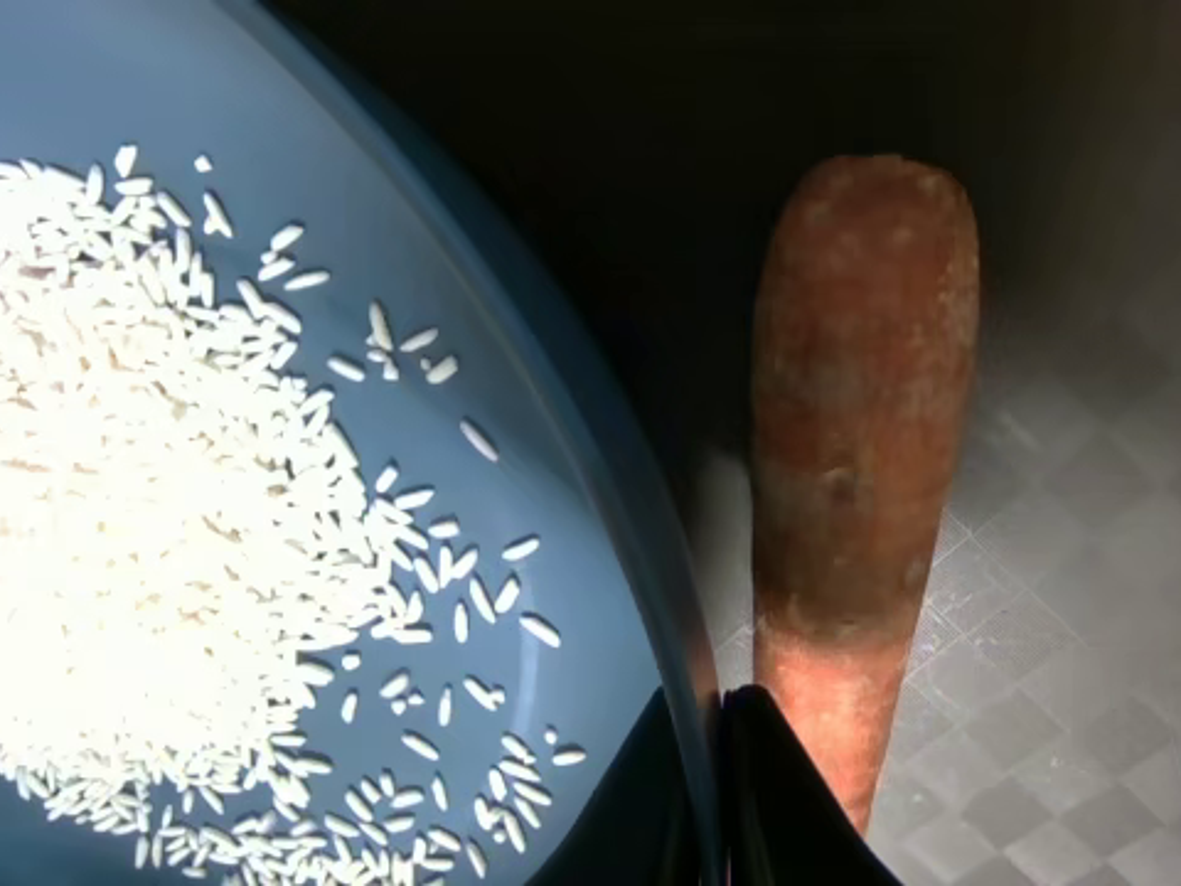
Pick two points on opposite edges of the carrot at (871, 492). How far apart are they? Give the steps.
Actual span ≈ 2.5 cm
Endpoints: (753, 482), (944, 499)
Span in the image = √((944 - 753)² + (499 - 482)²) = 192 px
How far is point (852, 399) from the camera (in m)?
0.095
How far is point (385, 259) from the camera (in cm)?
11.2
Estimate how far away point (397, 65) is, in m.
0.114
